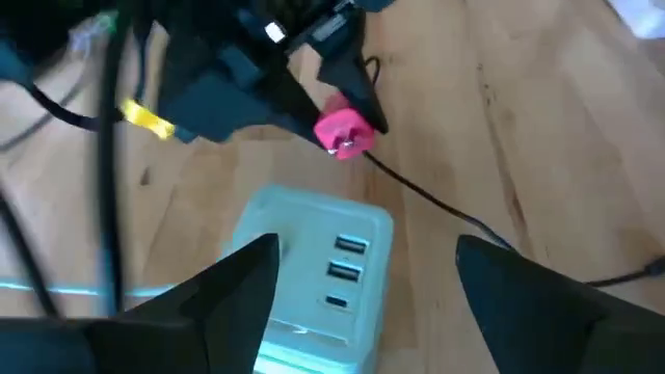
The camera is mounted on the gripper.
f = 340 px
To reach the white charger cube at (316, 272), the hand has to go left.
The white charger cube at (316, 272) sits 13.7cm from the camera.
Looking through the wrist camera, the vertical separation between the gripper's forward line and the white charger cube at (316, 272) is 2.3cm down.
